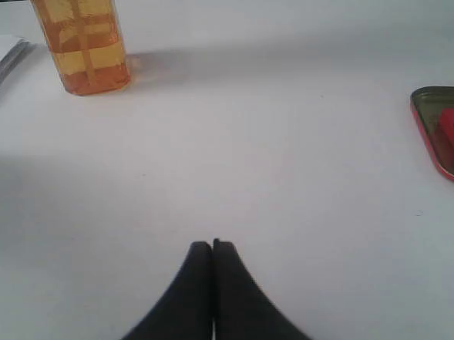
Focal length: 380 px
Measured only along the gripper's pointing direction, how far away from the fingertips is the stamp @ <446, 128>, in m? Roughly 0.230 m ahead of the tips.
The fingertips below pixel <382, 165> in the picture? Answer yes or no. Yes.
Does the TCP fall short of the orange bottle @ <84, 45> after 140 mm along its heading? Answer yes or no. yes
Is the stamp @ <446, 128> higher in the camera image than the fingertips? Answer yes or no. Yes.
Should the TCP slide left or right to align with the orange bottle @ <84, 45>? I'd say left.
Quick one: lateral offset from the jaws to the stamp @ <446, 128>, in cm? Probably 21.2 cm right.
